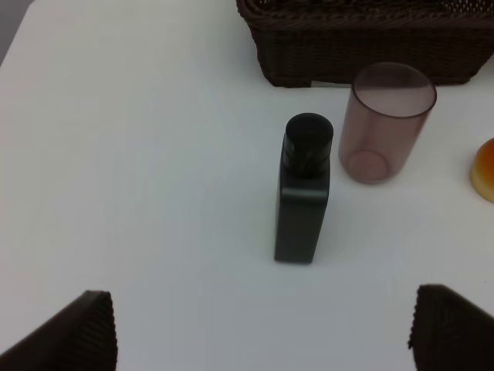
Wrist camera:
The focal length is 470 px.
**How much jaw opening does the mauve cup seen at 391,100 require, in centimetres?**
6.2 centimetres

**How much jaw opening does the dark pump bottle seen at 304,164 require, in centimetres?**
3.3 centimetres

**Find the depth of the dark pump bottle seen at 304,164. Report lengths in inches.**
12.0 inches

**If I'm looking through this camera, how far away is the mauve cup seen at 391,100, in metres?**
0.402 metres

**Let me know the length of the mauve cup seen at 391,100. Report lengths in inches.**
4.2 inches

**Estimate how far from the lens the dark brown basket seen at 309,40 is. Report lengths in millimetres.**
445 millimetres

